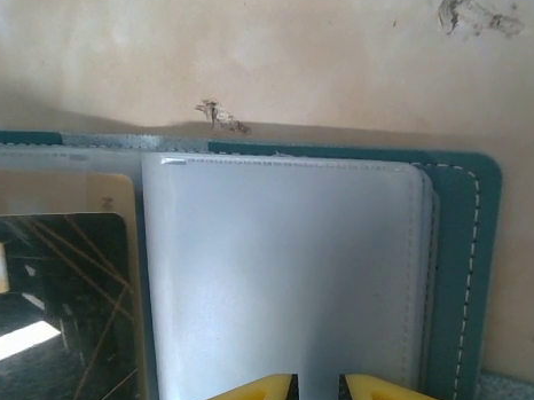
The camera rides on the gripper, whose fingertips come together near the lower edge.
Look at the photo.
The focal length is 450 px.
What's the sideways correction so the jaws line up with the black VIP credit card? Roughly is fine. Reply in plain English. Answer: Close to 63 millimeters left.
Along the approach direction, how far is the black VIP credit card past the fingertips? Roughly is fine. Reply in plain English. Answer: Still 9 millimeters.
